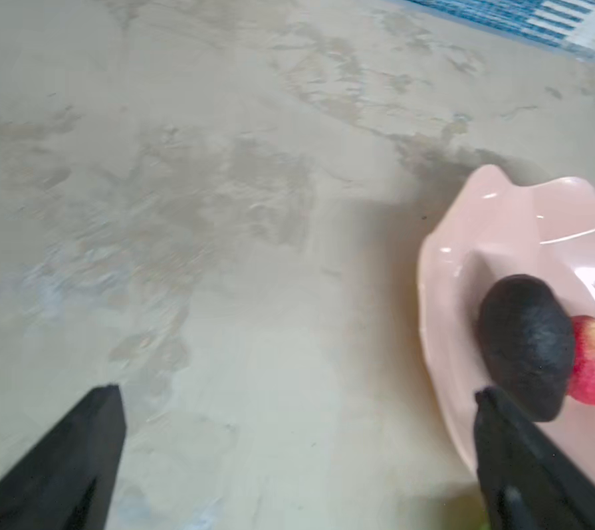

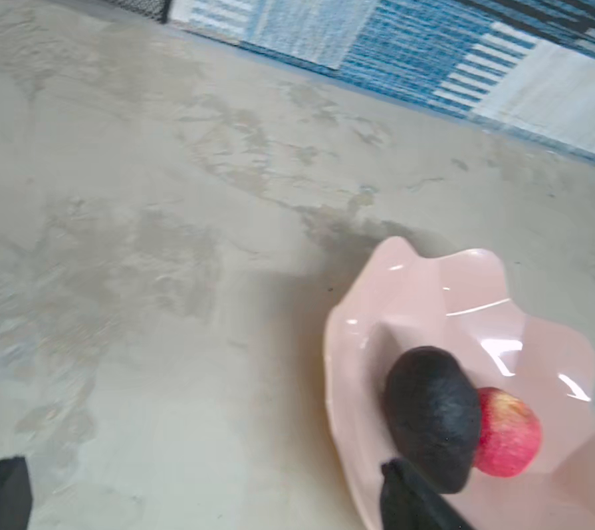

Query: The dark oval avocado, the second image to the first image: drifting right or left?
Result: right
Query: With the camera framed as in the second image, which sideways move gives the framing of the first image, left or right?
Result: left
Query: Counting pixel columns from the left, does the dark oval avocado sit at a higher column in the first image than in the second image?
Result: yes
